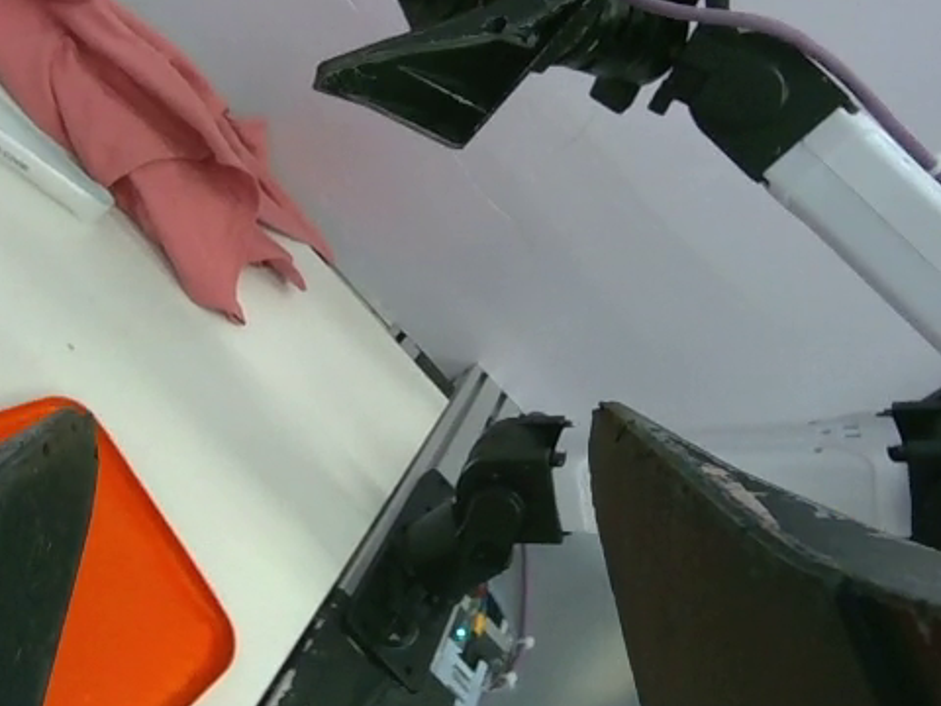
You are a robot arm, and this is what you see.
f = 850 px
Prompt: Quick one, camera's view: which side of the orange lid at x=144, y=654 is closer to the gripper, right or left?
Response: right

Prompt: Of two statements, 'the orange lid is left of the centre' and 'the orange lid is right of the centre', which is true, the first or the second?
Response: the first

